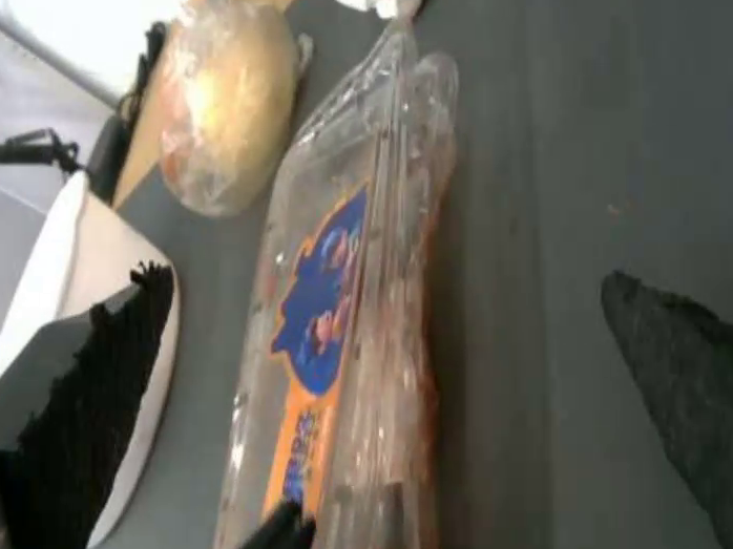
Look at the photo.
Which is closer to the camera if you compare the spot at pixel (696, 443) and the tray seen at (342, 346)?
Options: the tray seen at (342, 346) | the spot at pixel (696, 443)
the spot at pixel (696, 443)
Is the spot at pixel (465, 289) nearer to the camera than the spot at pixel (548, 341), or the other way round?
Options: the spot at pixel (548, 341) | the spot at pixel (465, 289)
the spot at pixel (548, 341)
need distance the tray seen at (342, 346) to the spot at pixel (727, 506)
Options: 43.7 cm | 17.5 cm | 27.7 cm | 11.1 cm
11.1 cm
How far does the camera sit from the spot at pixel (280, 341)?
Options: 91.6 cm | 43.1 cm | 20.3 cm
20.3 cm
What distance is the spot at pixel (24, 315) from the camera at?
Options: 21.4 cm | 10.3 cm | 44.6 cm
44.6 cm
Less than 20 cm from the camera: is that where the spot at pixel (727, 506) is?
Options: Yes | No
Yes
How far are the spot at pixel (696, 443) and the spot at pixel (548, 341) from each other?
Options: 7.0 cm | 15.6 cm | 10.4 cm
7.0 cm
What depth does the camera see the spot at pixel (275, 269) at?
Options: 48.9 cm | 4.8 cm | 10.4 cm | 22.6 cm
22.6 cm
